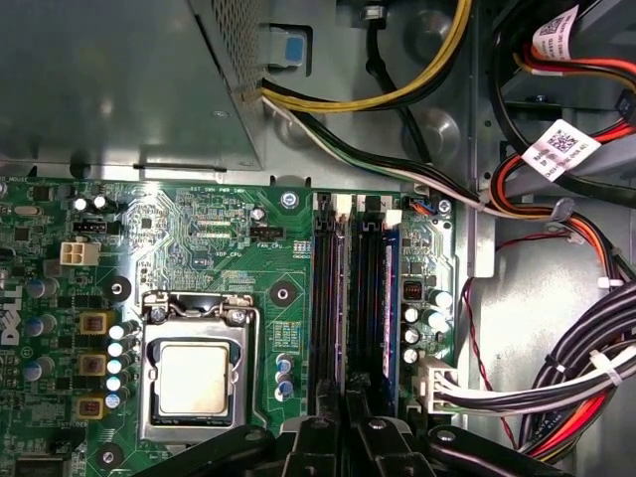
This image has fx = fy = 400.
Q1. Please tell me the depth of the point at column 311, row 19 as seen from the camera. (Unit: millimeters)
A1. Approximately 198 mm.

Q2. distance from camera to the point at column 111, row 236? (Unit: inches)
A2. Approximately 7.1 in.

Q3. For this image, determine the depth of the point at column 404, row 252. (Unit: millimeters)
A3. Approximately 183 mm.

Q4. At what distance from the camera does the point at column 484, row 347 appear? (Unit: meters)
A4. Approximately 0.198 m.

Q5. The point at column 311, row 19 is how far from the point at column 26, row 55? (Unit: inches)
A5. Approximately 5.8 in.

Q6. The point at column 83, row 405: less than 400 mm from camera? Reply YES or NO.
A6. YES.

